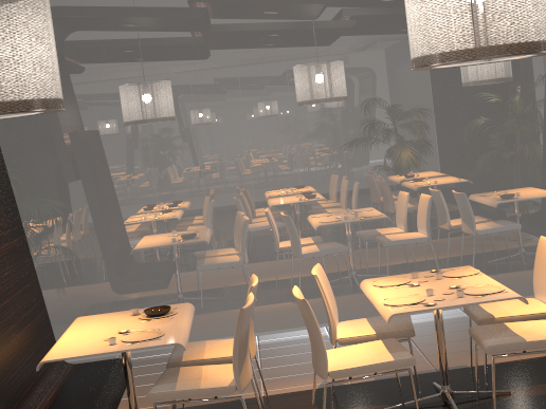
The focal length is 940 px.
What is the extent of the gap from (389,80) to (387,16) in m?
0.54

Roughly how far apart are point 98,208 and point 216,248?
1020 mm

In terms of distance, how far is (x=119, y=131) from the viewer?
7.75 metres

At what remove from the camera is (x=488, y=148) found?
310 inches

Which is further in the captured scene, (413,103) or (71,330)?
(413,103)

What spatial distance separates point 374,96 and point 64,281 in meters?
3.00

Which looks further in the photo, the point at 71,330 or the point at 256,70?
the point at 256,70

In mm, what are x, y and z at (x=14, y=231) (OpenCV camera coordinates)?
(-1616, 171, 5950)

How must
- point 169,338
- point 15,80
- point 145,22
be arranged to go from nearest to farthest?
point 15,80 < point 169,338 < point 145,22

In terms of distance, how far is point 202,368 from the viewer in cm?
545

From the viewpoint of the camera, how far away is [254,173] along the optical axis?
782 cm

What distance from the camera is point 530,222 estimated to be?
7953 millimetres

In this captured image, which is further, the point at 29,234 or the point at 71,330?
the point at 29,234

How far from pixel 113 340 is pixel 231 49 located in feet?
10.8

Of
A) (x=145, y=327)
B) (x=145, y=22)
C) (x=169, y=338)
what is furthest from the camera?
(x=145, y=22)

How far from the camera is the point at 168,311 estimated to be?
19.2ft

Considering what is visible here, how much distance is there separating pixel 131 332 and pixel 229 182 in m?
2.56

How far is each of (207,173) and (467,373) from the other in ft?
9.13

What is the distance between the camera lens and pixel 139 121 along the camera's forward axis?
25.4 feet

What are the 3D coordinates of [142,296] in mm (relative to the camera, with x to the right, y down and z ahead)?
(-1085, 766, 7869)

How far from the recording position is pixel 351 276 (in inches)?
312

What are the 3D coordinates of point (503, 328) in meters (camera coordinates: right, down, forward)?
(1.36, 0.73, 5.47)

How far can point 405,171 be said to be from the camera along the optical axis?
7872mm
